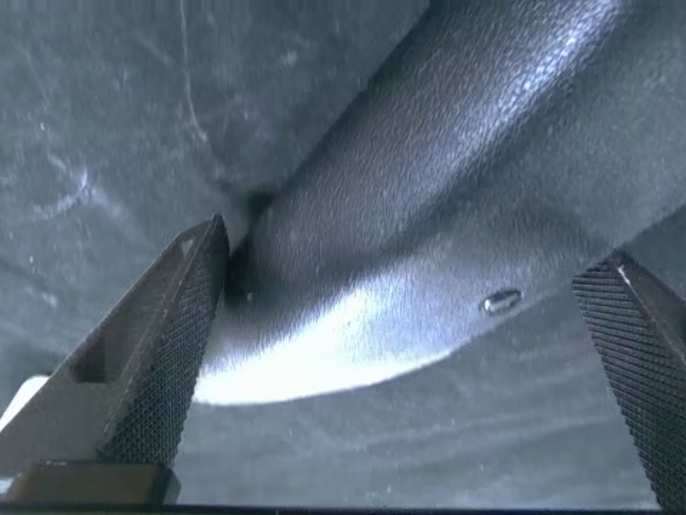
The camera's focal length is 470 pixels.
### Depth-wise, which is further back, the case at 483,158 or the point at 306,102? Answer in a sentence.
In this photo, of the case at 483,158 and the point at 306,102, the more distant one is the point at 306,102.

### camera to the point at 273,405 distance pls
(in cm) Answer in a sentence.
The z-distance from the camera to the point at 273,405 is 21.6 centimetres.

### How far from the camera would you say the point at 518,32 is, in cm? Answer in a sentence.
In this image, the depth of the point at 518,32 is roughly 7.7 centimetres.

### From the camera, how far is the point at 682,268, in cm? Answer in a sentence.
The point at 682,268 is at a depth of 12.9 centimetres.

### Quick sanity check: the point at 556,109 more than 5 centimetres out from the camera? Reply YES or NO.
YES.

